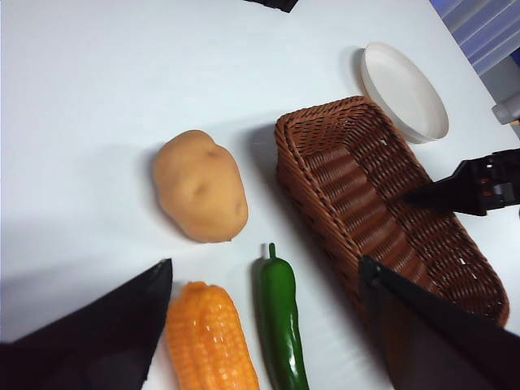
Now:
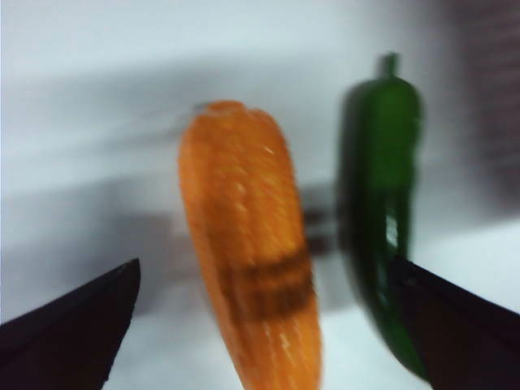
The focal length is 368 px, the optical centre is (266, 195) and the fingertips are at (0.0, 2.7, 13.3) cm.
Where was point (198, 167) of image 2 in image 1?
[193, 325]
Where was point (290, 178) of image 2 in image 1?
[239, 324]
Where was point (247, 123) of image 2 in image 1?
[217, 295]
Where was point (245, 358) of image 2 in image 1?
out of view
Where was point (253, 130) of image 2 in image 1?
[220, 298]
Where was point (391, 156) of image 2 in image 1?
[285, 301]
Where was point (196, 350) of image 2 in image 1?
out of view
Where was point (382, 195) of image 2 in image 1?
[283, 324]
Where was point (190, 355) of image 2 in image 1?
out of view
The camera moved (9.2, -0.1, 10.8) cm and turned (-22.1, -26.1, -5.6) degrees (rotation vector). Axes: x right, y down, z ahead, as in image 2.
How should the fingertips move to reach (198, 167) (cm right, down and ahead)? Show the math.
In image 1: (193, 325)
Lens distortion: small
Without the rotation = (193, 325) rotated by (22.1, 26.1, 5.6) degrees = (360, 177)
Disparity in x = 360 - 198 = 162 px
Pixels from centre = 360 - 266 = 94 px
Depth = (focal length * move right - pixels from centre * move ahead) / disparity = (368 * 9.2 - 94 * 10.8) / 162 = (3385.6 - 1015.2) / 162 = 2370.4 / 162 = 14.6 cm
Right of the camera = (x - centre x) * depth / focal length = (198 - 266) * 14.6 / 368 = -2.7 cm
Down from the camera = (y - centre y) * depth / focal length = (167 - 195) * 14.6 / 368 = -1.1 cm
From the fingertips = (right, down, depth) - fingertips = (-2.7, -1.1, 14.6) - (0.0, 2.7, 13.3) = (-2.7, -3.8, 1.3) cm
Between the fingers? no
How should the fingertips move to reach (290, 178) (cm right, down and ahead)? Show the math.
In image 1: (239, 324)
Lens distortion: small
Without the rotation = (239, 324) rotated by (22.1, 26.1, 5.6) degrees = (406, 184)
Disparity in x = 406 - 290 = 116 px
Pixels from centre = 406 - 266 = 140 px
Depth = (focal length * move right - pixels from centre * move ahead) / disparity = (368 * 9.2 - 140 * 10.8) / 116 = (3385.6 - 1512) / 116 = 1873.6 / 116 = 16.2 cm
Right of the camera = (x - centre x) * depth / focal length = (290 - 266) * 16.2 / 368 = 1.1 cm
Down from the camera = (y - centre y) * depth / focal length = (178 - 195) * 16.2 / 368 = -0.7 cm
From the fingertips = (right, down, depth) - fingertips = (1.1, -0.7, 16.2) - (0.0, 2.7, 13.3) = (1.1, -3.4, 2.9) cm
Between the fingers? no
